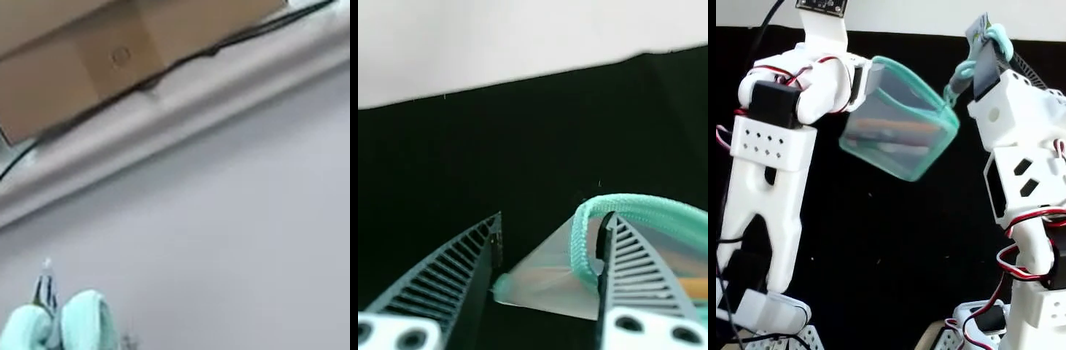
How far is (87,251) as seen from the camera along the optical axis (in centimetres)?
52.2

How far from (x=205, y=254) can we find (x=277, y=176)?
74 mm

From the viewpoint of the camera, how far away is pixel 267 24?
0.47 meters

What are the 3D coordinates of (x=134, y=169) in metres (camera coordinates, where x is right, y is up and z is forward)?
(-0.026, 0.003, 0.493)

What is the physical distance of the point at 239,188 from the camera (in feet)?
1.62

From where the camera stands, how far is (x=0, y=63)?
0.46m

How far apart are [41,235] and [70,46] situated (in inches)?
5.29

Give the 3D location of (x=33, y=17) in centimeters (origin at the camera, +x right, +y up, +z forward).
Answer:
(-8.2, 9.0, 44.8)

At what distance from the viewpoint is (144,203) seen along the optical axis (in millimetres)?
504

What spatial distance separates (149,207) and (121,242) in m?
0.04

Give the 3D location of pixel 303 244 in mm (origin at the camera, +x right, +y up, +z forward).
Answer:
(85, -46, 509)

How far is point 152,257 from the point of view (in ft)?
1.71

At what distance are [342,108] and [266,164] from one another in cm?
5.7

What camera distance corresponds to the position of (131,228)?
20.17 inches

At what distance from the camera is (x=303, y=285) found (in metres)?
0.52

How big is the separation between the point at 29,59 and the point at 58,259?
144mm

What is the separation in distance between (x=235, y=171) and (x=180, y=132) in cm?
4.8

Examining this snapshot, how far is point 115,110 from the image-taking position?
1.562 feet
